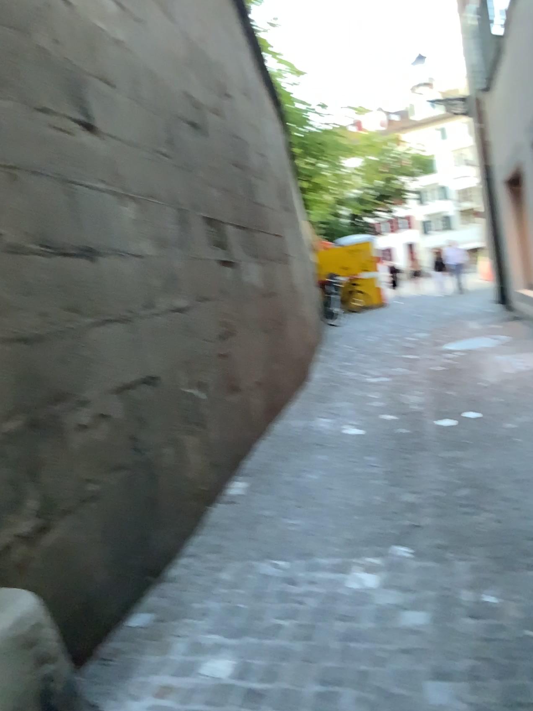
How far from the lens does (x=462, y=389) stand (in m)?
4.96

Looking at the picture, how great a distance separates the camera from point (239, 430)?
161 inches

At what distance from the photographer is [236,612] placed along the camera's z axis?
2.50 m

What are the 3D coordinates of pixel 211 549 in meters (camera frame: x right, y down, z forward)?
(-0.25, 0.88, 3.03)

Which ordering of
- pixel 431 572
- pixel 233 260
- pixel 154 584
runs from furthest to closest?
pixel 233 260 > pixel 154 584 > pixel 431 572

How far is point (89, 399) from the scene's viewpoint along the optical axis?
2.56 metres

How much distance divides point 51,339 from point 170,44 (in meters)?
2.51

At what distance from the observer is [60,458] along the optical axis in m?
2.42

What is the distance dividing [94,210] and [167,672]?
70.1 inches

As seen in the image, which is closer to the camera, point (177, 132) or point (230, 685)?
point (230, 685)

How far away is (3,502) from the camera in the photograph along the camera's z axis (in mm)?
2214

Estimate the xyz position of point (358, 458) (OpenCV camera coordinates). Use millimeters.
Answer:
(558, 623, 4027)

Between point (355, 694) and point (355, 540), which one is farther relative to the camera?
point (355, 540)

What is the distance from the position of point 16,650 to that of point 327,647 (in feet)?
3.21

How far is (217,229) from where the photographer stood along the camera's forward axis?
4.07 meters

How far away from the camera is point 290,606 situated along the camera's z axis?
249 cm

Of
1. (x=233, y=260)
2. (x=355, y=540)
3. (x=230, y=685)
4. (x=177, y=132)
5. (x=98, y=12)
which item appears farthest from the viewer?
(x=233, y=260)

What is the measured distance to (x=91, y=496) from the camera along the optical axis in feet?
8.28

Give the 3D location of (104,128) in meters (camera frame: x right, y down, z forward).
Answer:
(-0.73, -1.02, 2.97)

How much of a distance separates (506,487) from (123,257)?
2.13m

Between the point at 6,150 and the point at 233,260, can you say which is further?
the point at 233,260

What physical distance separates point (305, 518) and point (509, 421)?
1652mm

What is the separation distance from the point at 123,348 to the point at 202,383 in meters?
0.75
